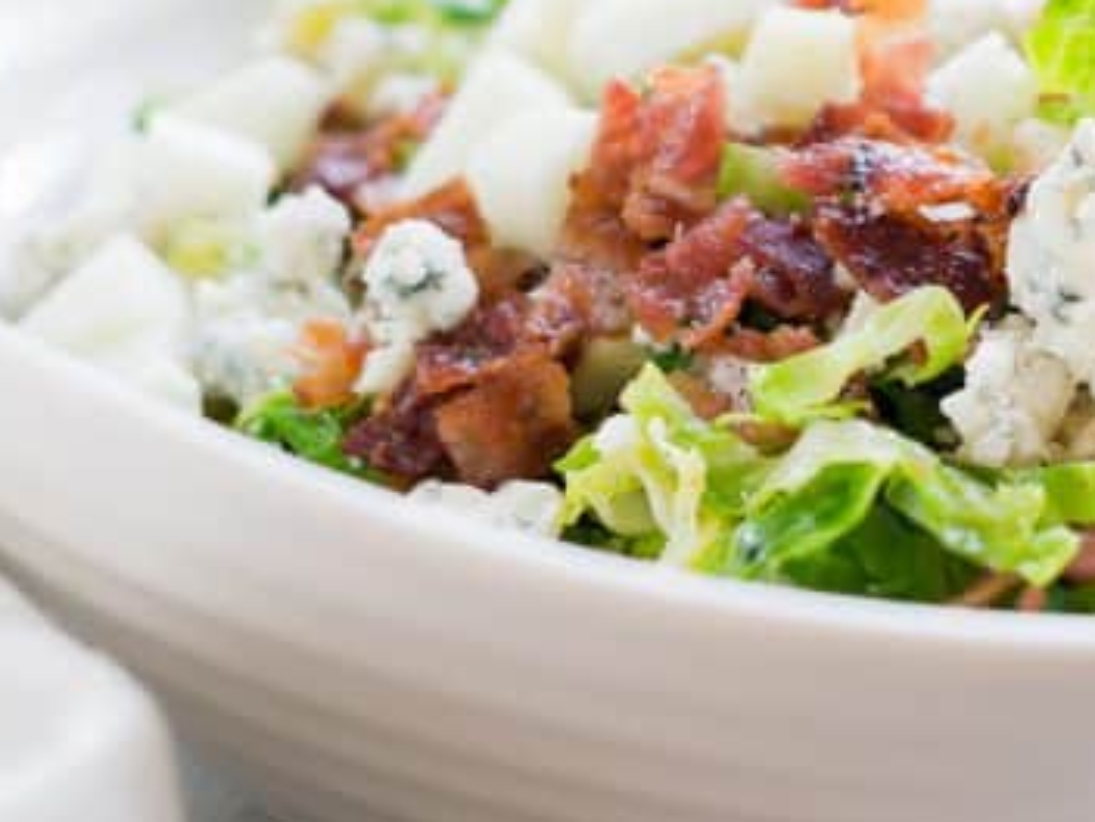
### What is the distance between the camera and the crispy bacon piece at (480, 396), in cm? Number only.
50.6

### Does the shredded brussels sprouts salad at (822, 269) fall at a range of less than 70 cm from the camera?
yep

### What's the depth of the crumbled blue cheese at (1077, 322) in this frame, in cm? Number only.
49.1

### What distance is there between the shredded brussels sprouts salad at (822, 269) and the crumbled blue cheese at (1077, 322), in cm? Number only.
3.0

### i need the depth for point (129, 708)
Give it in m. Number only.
0.464

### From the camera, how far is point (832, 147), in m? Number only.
0.517

